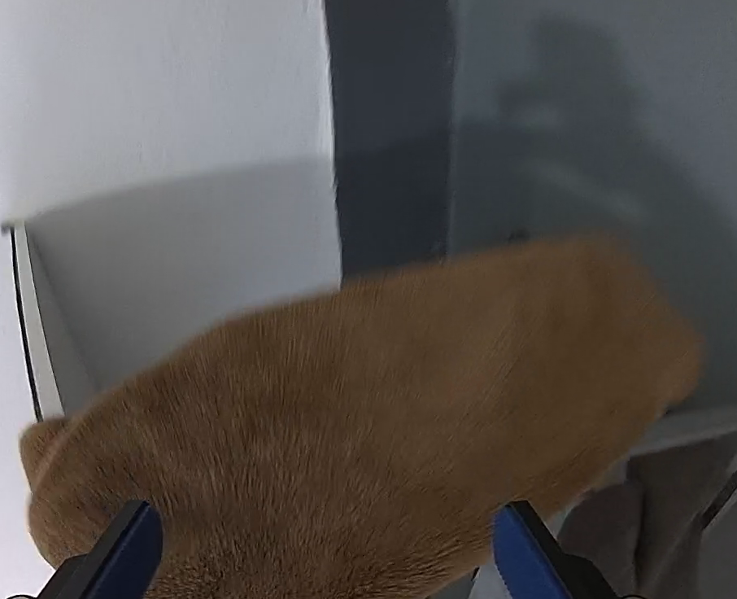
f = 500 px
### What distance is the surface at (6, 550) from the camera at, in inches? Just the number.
21.9

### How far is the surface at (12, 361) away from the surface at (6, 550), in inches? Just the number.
13.8

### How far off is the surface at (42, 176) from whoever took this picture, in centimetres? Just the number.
42.8

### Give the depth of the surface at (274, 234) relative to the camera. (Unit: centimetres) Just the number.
65.2

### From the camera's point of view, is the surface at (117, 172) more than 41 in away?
no

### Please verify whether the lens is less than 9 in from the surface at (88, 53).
no

